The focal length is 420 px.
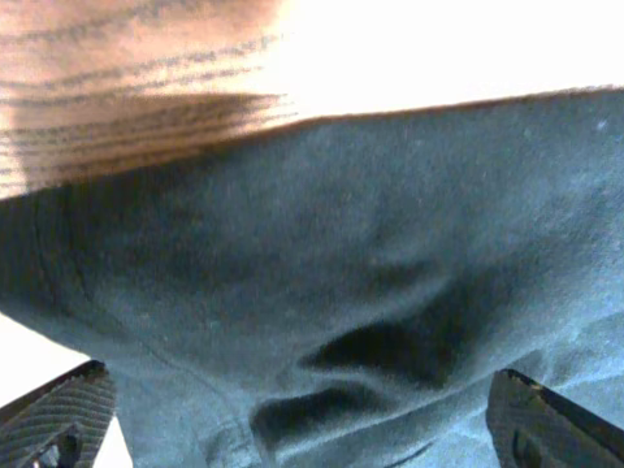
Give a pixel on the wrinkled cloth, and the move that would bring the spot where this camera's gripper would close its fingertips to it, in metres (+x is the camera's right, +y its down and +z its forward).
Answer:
(378, 234), offset (0.022, -0.034, 0.025)

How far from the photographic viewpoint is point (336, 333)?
0.136 meters

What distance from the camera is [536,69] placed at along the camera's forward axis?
100 millimetres

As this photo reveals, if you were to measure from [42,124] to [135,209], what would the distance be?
0.098ft

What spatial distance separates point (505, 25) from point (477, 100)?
17 mm

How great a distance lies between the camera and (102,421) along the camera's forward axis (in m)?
0.091

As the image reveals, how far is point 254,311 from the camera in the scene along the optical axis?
12.6cm

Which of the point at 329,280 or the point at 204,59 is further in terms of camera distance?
the point at 329,280

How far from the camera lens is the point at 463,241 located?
12.4 centimetres

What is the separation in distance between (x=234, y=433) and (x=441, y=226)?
0.113 metres

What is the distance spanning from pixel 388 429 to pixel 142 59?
5.87 inches

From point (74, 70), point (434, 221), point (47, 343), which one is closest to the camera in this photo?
point (74, 70)

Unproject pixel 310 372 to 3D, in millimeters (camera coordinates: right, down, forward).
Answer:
(-1, 46, 141)

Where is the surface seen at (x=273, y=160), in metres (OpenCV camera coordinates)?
(-0.010, -0.019, 0.108)

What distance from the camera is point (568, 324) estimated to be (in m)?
0.139

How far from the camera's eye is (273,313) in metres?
0.127

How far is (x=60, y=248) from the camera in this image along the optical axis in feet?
0.375

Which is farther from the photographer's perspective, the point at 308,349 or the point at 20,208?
the point at 308,349
